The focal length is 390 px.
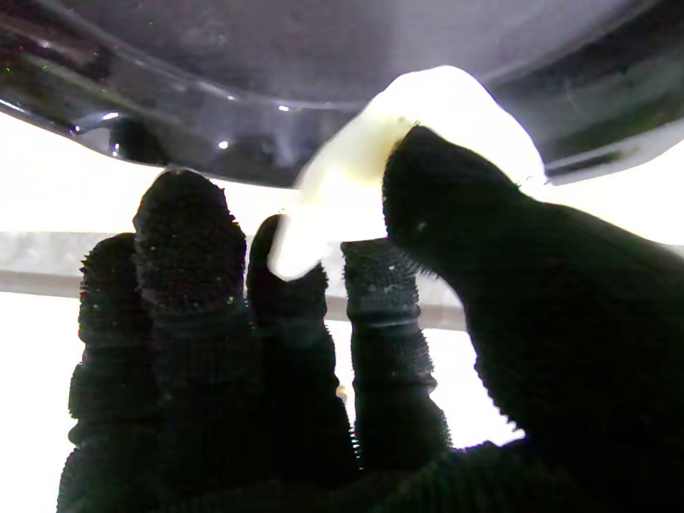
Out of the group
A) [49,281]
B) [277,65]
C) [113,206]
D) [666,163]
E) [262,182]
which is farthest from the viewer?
[49,281]

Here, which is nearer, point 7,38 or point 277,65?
point 7,38

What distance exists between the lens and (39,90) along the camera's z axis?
11.6 cm

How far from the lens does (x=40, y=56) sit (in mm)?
114

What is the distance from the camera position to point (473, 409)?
0.34 m

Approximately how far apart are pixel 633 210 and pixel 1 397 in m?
0.56

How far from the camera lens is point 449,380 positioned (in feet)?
1.13

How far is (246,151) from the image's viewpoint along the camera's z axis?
0.535ft

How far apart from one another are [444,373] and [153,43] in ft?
1.04

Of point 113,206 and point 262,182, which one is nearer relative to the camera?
point 262,182

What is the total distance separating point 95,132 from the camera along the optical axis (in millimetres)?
132

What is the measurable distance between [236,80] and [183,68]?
1.9cm

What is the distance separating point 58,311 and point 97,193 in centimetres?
15.6

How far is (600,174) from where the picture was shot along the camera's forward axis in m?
0.14

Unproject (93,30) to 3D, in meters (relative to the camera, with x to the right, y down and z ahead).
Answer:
(-0.080, -0.073, 0.122)

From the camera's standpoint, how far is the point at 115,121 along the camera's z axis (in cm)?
13.6

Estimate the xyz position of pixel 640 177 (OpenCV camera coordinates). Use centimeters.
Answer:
(18.2, -4.8, 24.4)

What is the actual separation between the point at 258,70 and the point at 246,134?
0.03m

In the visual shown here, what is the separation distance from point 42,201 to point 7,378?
175 millimetres

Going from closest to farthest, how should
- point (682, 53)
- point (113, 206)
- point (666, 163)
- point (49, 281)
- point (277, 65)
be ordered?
point (682, 53) → point (277, 65) → point (666, 163) → point (113, 206) → point (49, 281)

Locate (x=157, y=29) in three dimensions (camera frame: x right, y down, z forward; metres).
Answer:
(-0.059, -0.073, 0.122)

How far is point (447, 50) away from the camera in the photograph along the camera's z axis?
13.0cm

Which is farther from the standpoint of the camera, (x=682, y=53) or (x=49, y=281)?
(x=49, y=281)
